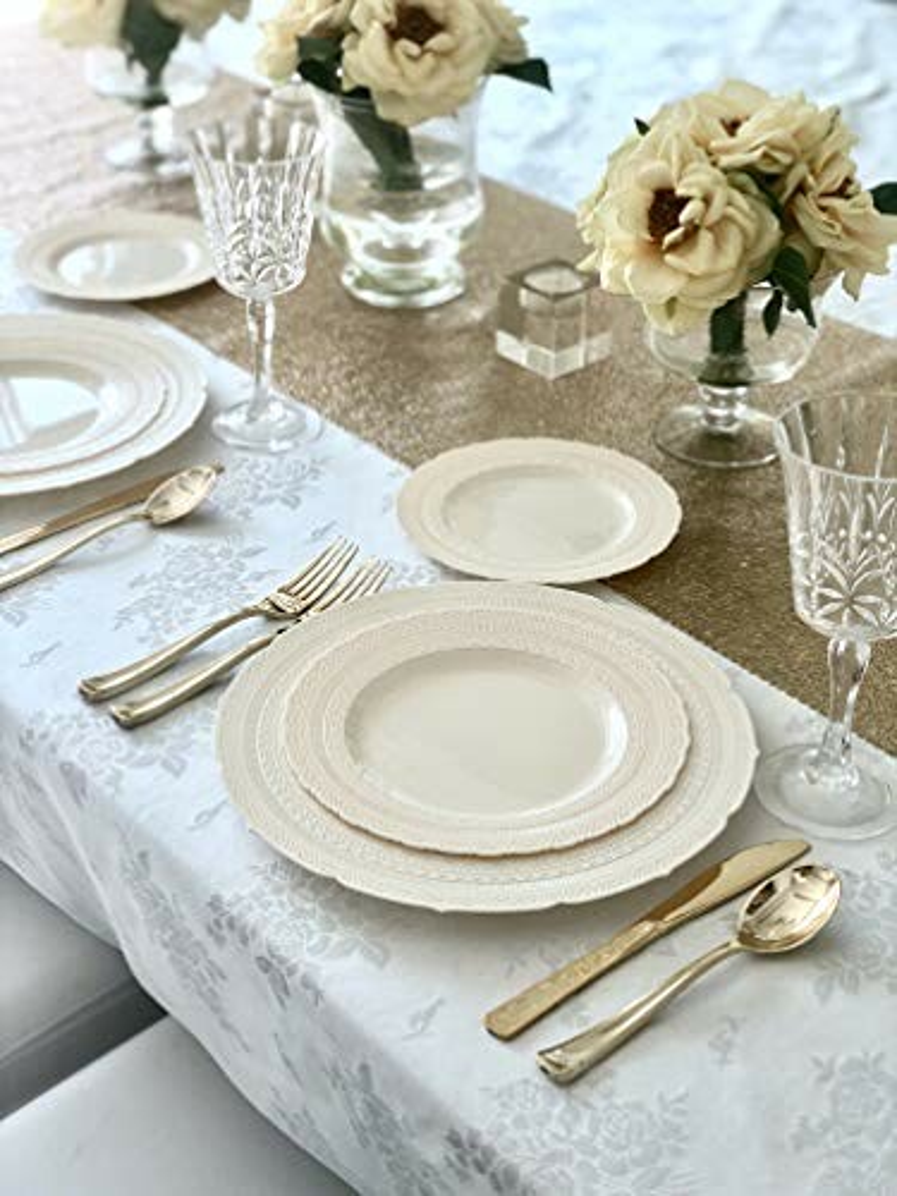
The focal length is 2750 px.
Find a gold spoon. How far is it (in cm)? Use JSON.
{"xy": [754, 934], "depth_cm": 120.5}
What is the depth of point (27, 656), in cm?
140.0
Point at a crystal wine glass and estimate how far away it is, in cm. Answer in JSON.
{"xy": [259, 249], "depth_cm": 157.2}
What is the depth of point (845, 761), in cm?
130.5
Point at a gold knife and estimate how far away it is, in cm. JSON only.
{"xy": [647, 931], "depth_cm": 120.3}
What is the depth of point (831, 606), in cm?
126.0
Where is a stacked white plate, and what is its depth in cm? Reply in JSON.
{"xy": [486, 747], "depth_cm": 130.6}
